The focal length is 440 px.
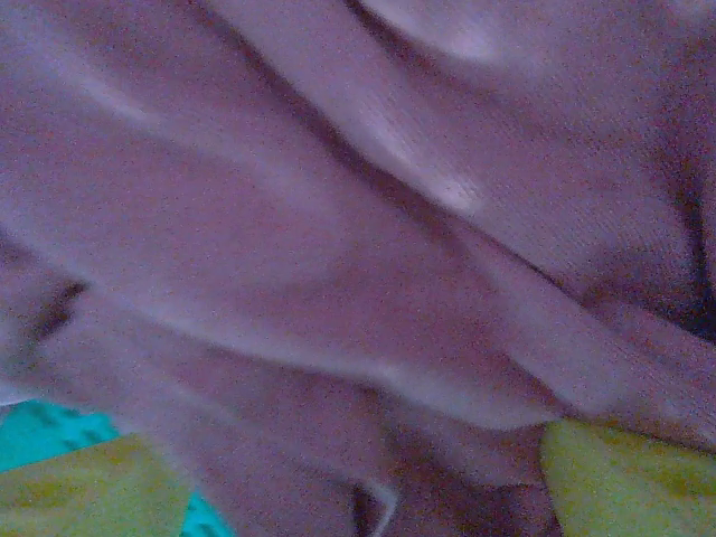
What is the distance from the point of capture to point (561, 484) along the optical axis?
8.6 centimetres

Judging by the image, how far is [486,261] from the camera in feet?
0.279

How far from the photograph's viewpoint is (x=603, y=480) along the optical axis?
0.071m

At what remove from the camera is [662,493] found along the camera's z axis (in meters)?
0.060

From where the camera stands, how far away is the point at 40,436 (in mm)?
131

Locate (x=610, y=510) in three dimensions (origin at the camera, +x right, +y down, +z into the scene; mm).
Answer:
(40, 39, 70)

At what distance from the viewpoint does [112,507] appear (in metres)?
0.065

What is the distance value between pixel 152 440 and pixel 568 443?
78 millimetres

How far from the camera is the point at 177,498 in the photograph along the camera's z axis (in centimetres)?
8.6

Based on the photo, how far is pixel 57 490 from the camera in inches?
2.80

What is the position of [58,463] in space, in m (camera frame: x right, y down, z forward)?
(-0.051, 0.033, 0.073)

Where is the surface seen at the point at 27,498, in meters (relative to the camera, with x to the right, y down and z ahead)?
(-0.052, 0.036, 0.067)

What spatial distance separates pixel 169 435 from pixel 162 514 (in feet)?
0.048

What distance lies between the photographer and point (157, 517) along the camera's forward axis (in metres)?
0.078
